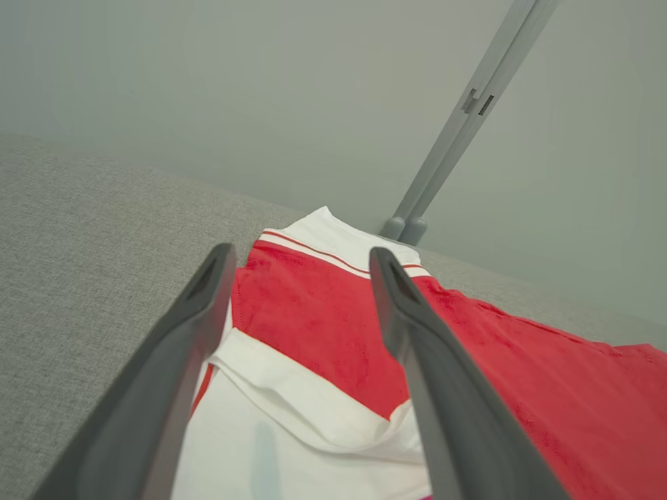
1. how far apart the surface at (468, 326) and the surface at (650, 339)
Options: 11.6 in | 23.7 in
11.6 in
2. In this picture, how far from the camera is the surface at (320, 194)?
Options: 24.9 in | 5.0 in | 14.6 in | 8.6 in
24.9 in
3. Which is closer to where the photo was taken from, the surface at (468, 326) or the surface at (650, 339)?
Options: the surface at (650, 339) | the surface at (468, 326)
the surface at (468, 326)
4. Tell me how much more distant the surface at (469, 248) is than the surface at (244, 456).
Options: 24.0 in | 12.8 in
24.0 in
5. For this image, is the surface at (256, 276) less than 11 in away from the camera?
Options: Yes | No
Yes
